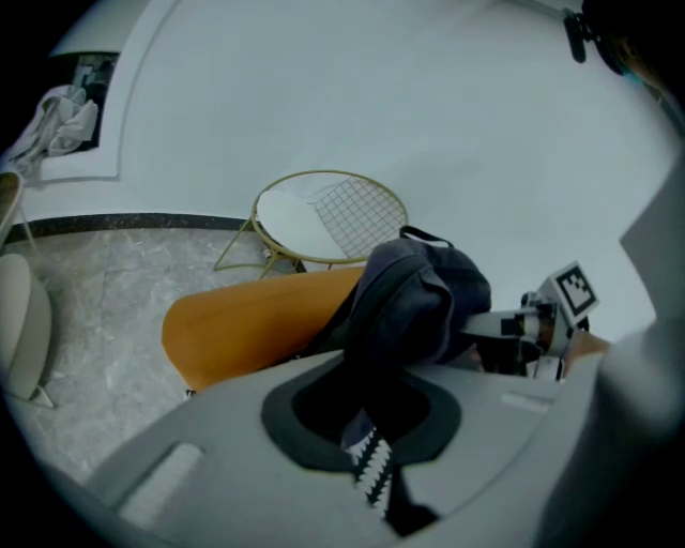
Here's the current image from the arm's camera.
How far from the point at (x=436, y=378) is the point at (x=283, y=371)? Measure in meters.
0.077 meters.
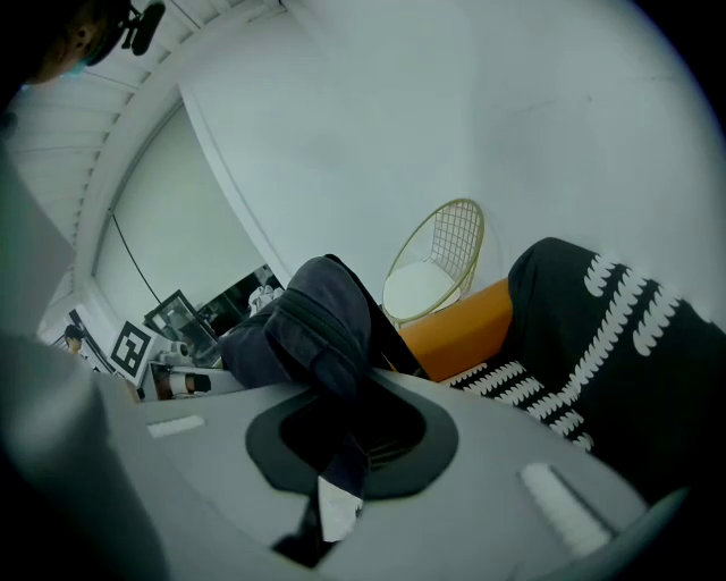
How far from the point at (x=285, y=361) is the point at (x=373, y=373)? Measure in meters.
0.050 meters.
